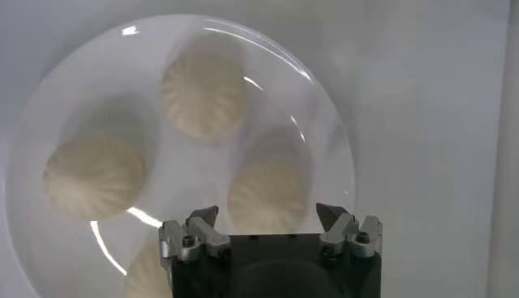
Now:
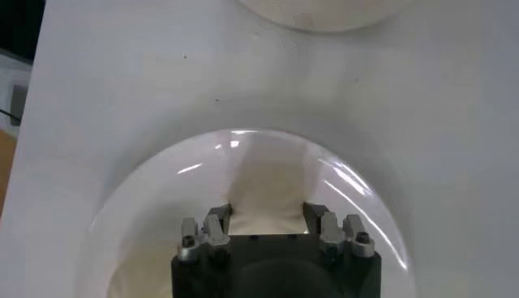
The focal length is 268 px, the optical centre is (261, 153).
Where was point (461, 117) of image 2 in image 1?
[407, 18]
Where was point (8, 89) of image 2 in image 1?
out of view
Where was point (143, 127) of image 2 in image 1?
[84, 17]
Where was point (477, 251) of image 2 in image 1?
[417, 145]
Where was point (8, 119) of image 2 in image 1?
out of view
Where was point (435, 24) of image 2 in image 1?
out of view
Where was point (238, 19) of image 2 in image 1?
out of view
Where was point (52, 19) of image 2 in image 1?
out of view
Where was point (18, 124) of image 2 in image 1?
out of view
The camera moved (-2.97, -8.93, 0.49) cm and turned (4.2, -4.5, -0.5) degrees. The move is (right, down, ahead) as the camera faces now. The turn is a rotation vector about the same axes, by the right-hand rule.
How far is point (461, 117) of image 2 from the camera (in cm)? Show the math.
Match in image 1: (407, 18)
Lens distortion: small
Without the rotation = (407, 18) rotated by (-4.2, 4.5, 0.5) degrees = (431, 38)
Parallax in y = 38 - 117 = -79 px
Pixels from centre = 38 - 153 = -115 px
Depth = (focal length · move down - pixels from centre · move ahead) / parallax = (268 · (-8.93) - (-115) · 0.49) / (-79) = (-2393.24 - (-56.35)) / (-79) = -2336.89 / (-79) = 29.6 cm
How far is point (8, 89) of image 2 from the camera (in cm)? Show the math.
Match in image 1: out of view, so can't triangulate
Depth ≈ 79.2 cm
